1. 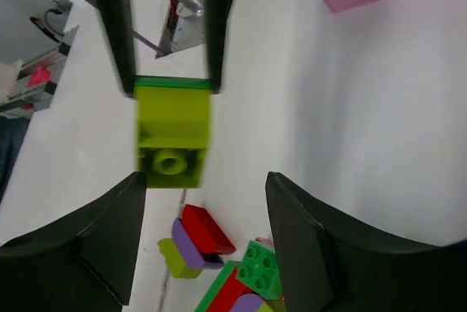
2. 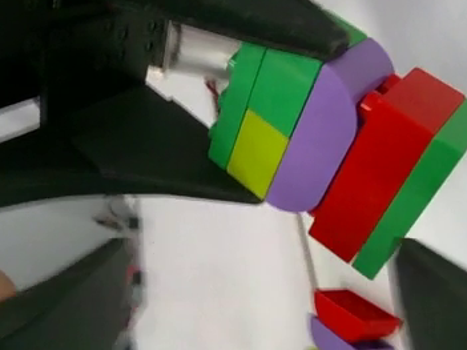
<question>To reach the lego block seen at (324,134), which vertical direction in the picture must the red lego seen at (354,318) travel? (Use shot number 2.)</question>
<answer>Up.</answer>
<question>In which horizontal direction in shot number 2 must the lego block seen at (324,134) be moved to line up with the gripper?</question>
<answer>Left.</answer>
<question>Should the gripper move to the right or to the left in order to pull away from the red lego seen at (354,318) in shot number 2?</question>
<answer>Left.</answer>
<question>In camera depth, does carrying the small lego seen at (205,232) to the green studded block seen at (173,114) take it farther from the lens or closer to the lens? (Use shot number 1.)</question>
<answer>Closer.</answer>
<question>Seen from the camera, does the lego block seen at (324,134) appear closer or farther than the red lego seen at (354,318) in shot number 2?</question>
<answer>Closer.</answer>
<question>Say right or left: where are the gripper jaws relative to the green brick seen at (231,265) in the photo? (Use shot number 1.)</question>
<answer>Left.</answer>
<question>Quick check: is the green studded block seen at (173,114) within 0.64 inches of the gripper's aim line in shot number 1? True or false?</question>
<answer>False.</answer>
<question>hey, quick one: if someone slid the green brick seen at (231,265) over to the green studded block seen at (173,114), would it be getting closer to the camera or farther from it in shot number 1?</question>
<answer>Closer.</answer>
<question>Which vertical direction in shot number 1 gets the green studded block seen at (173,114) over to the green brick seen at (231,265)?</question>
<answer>Down.</answer>
